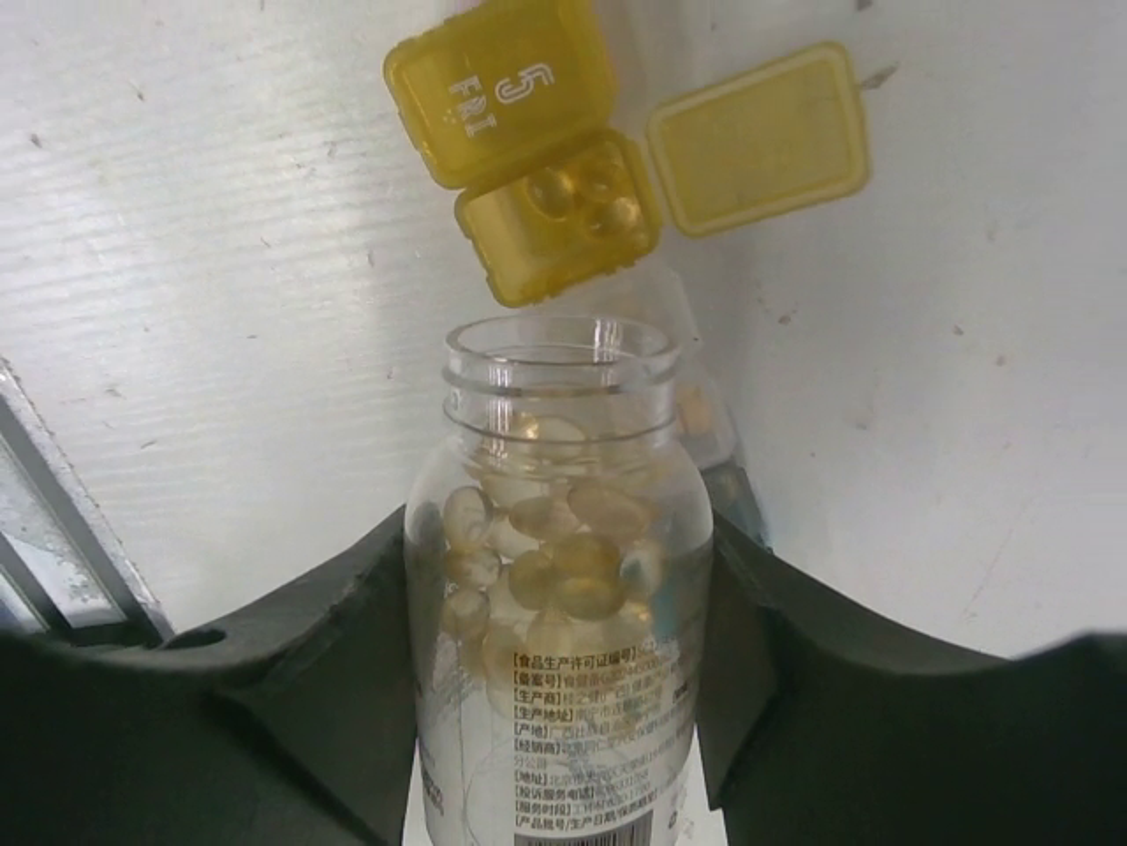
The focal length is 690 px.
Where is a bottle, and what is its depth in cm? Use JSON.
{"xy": [560, 515], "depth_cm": 9.0}
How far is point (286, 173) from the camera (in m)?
0.163
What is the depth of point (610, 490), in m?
0.091
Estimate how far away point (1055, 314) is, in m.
0.180
